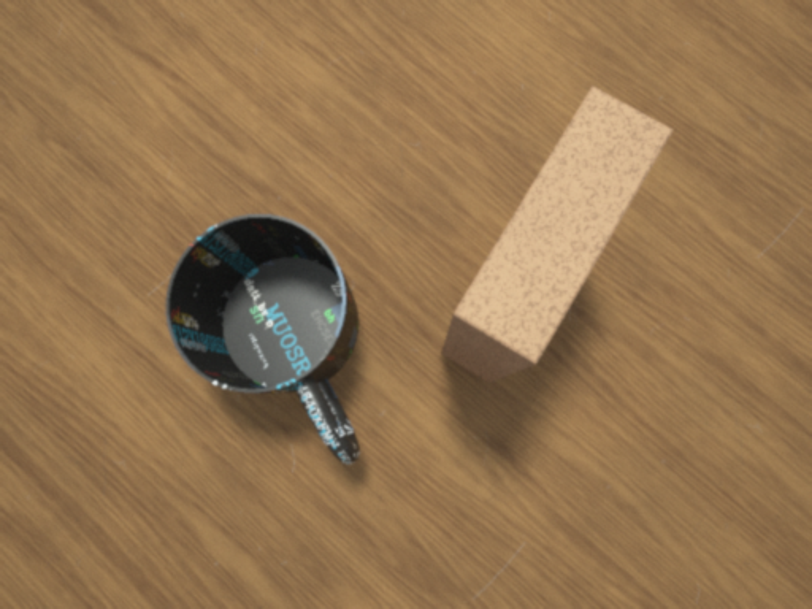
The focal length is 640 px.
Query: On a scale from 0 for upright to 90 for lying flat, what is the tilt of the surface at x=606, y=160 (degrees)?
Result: roughly 90°
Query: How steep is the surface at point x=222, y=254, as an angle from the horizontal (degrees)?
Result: roughly 89°
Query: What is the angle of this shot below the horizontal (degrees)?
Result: roughly 81°
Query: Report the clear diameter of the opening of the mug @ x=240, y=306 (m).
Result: roughly 0.075 meters
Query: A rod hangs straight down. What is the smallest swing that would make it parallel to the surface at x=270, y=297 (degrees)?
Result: roughly 90°
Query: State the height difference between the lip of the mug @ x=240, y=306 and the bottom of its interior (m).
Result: roughly 0.070 meters
